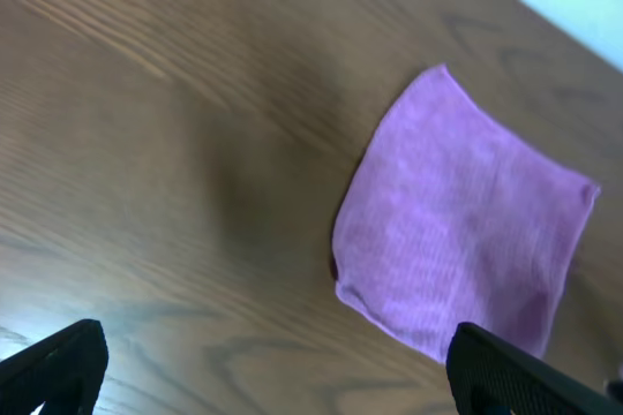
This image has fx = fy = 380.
What's the horizontal offset of the cloth at (464, 213) from the tool tip in this view?
right: 218 millimeters
Find the distance between the cloth at (464, 213) and the camera.
428 millimeters
